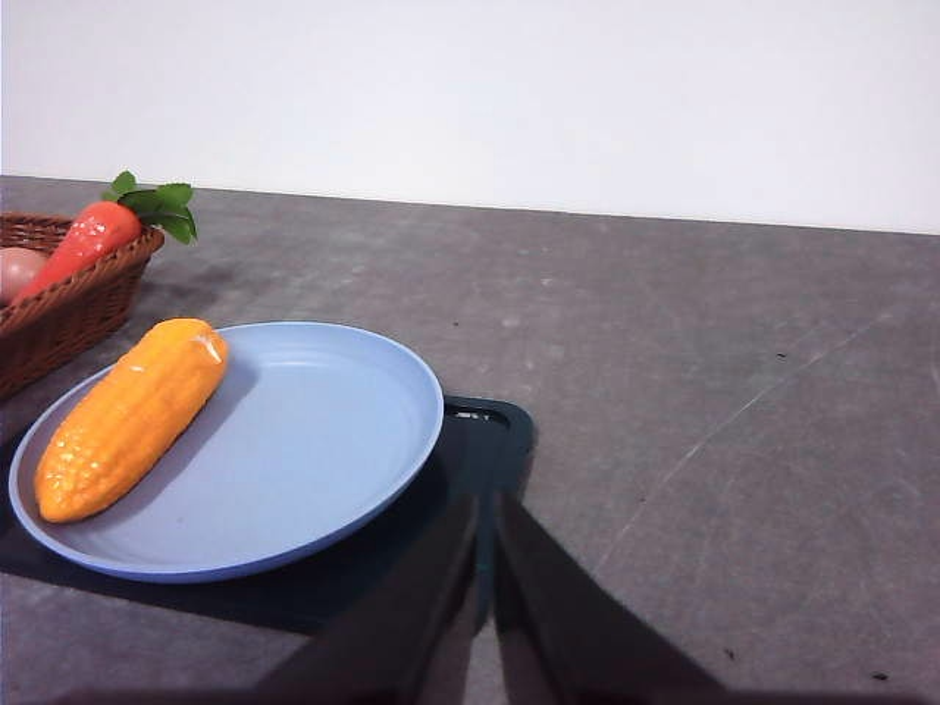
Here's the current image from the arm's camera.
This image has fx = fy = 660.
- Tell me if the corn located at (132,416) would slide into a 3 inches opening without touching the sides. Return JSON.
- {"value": true}
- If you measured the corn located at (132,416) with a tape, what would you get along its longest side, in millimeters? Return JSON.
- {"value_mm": 128}
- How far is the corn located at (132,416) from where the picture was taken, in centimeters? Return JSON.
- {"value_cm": 30.8}
